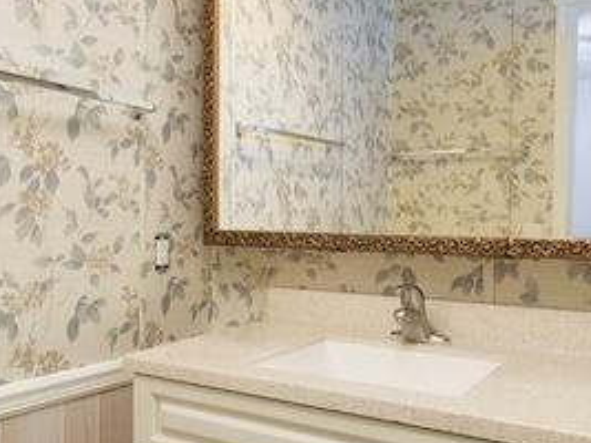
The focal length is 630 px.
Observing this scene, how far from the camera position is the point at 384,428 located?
1020 mm

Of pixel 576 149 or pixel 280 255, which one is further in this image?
pixel 280 255

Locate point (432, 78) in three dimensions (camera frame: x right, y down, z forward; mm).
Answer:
(321, -332, 1481)

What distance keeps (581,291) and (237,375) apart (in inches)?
29.2

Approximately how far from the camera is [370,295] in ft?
5.21

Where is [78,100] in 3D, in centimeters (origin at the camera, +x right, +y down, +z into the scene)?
(-47, -26, 141)

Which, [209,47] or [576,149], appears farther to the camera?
[209,47]

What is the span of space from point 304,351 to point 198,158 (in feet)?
2.09

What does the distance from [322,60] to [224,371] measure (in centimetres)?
84

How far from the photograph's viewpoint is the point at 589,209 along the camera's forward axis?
127 centimetres

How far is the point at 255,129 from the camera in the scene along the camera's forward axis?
171 centimetres

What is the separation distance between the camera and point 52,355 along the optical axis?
137 cm

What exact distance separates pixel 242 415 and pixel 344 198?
0.63m

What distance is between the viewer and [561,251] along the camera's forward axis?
128cm

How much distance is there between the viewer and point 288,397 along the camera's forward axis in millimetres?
1093

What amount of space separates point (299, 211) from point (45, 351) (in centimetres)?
68

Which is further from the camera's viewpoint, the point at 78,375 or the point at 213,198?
the point at 213,198

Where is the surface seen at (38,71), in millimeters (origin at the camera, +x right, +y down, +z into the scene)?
(-527, -306, 1325)

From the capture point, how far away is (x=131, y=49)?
154cm

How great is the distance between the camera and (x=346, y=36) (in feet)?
5.20

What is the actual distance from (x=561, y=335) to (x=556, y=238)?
8.5 inches
